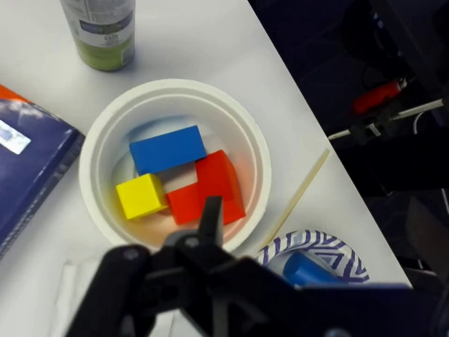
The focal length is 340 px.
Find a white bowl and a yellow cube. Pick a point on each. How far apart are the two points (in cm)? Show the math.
White bowl: pixel (90, 163), depth ~ 26.4 cm
Yellow cube: pixel (137, 196), depth ~ 28.2 cm
Difference across the image ~ 4.1 cm
Depth difference = 28.2 - 26.4 = 1.8 cm
Distance = sqrt(difference across the image**2 + depth difference**2) = sqrt(4.1**2 + 1.8**2) = 4.5 cm
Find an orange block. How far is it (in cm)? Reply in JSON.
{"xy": [184, 203], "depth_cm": 29.9}
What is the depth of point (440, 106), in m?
0.260
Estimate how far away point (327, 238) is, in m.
0.344
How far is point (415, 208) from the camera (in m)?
0.153
